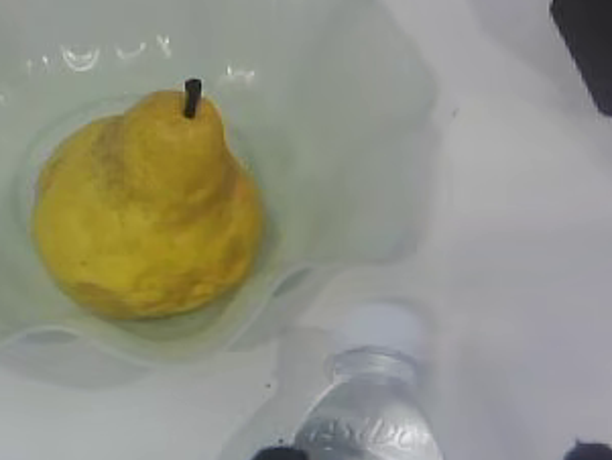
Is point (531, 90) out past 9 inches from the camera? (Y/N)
Y
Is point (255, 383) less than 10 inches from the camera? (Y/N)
N
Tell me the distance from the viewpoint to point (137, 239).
13 inches
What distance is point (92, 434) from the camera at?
13 inches
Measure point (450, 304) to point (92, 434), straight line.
5 inches
